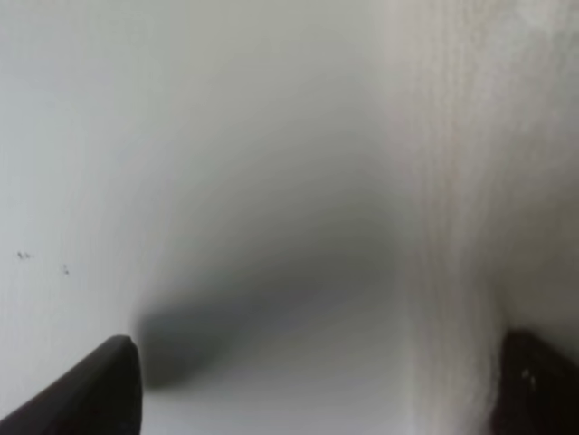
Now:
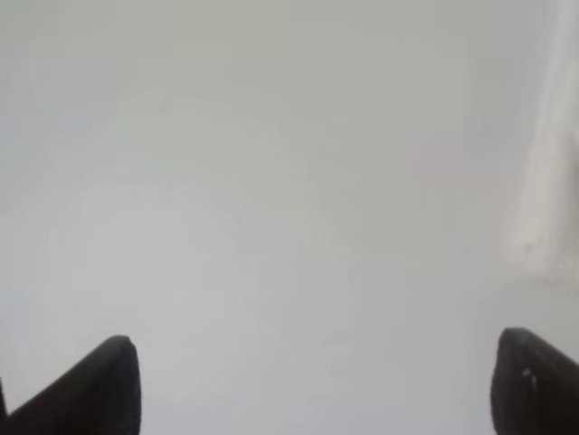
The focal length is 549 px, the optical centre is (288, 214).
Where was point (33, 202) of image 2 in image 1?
out of view
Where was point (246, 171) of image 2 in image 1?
out of view
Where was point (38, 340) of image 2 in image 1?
out of view
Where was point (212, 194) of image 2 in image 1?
out of view
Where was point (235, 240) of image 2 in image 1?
out of view
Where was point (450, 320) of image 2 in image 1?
out of view
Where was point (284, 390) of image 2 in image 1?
out of view
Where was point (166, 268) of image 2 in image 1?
out of view
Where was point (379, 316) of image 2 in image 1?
out of view
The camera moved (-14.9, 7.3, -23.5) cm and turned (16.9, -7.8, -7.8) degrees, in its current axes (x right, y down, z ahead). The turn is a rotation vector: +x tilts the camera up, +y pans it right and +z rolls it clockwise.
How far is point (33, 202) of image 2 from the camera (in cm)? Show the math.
In image 1: out of view, so can't triangulate
Estimated depth ≈ 40.4 cm
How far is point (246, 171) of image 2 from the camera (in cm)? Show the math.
In image 1: out of view, so can't triangulate
Estimated depth ≈ 37.8 cm
